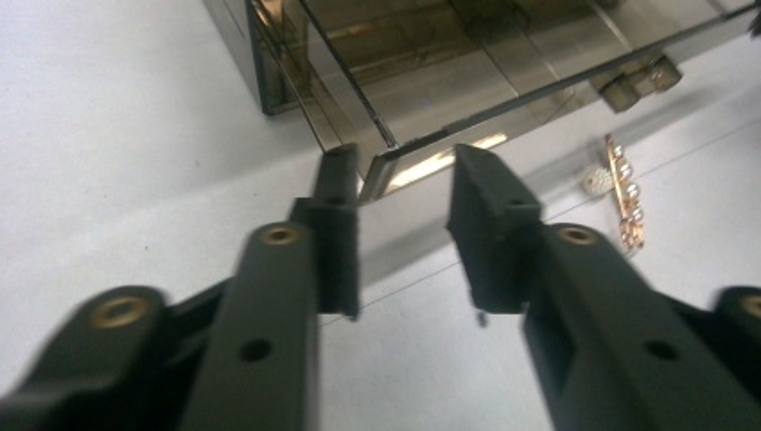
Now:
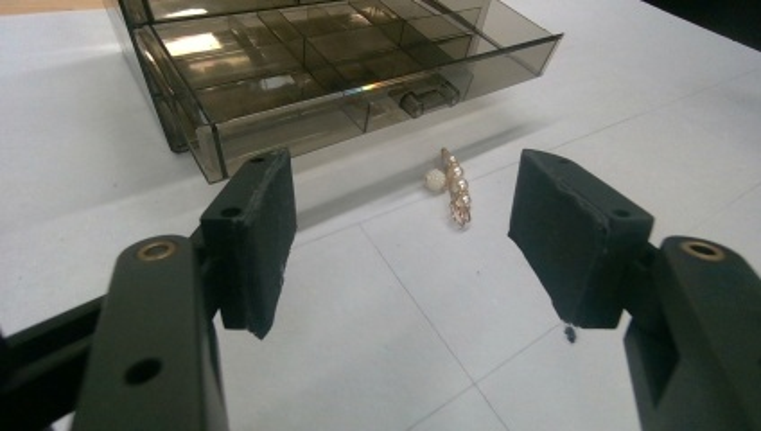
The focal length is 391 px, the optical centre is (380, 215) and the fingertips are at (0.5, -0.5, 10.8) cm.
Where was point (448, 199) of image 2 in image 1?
[610, 208]
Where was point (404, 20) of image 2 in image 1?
out of view
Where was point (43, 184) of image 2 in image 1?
[106, 156]
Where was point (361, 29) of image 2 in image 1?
out of view
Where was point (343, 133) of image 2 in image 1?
[519, 129]
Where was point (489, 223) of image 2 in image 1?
[661, 247]
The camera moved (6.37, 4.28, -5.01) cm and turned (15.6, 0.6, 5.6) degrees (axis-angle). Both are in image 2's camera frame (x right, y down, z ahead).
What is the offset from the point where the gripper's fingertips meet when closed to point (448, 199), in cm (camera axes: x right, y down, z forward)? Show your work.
In image 1: (610, 208)
Lens distortion: small
Without the rotation = (610, 208) rotated by (-15.6, -0.6, -5.6) degrees = (614, 293)
Disparity in x = 614 - 448 = 166 px
Pixels from centre = 614 - 380 = 234 px
Depth = (focal length * move right - pixels from centre * move ahead) / disparity = (391 * 6.37 - 234 * (-5.01)) / 166 = (2490.67 - (-1172.34)) / 166 = 3663.01 / 166 = 22.1 cm
Right of the camera = (x - centre x) * depth / focal length = (448 - 380) * 22.1 / 391 = 3.8 cm
Down from the camera = (y - centre y) * depth / focal length = (199 - 215) * 22.1 / 391 = -0.9 cm
Offset = (right, down, depth) - fingertips = (3.8, -0.9, 22.1) - (0.5, -0.5, 10.8) = (3.3, -0.4, 11.3) cm
Is that point where the fingertips would close? no
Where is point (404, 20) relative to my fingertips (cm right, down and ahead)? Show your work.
In image 1: out of view, so can't triangulate
Depth ≈ 25.4 cm
Right of the camera = (x - centre x) * depth / focal length = (404 - 380) * 25.4 / 391 = 1.6 cm
Down from the camera = (y - centre y) * depth / focal length = (20 - 215) * 25.4 / 391 = -12.7 cm
Offset = (right, down, depth) - fingertips = (1.6, -12.7, 25.4) - (0.5, -0.5, 10.8) = (1.1, -12.2, 14.6) cm
Is that point where the fingertips would close? no
